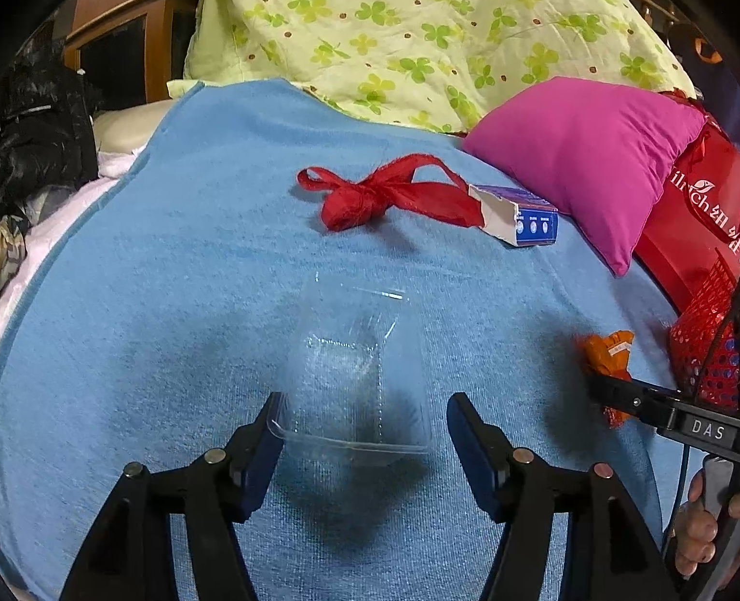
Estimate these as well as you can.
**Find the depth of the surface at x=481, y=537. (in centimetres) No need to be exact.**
10

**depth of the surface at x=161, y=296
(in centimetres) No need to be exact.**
17

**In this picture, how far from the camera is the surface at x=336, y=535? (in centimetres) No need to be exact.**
10

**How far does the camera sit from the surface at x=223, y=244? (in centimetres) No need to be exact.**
21

